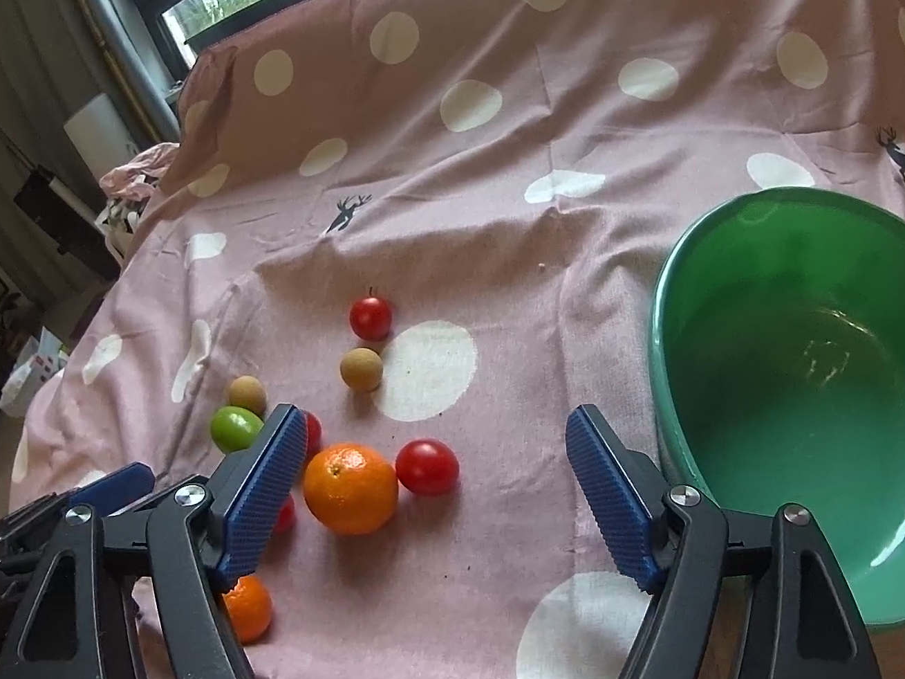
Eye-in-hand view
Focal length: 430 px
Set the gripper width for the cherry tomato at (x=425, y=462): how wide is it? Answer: Roughly 30 mm
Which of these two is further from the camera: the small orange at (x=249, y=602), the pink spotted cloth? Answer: The pink spotted cloth
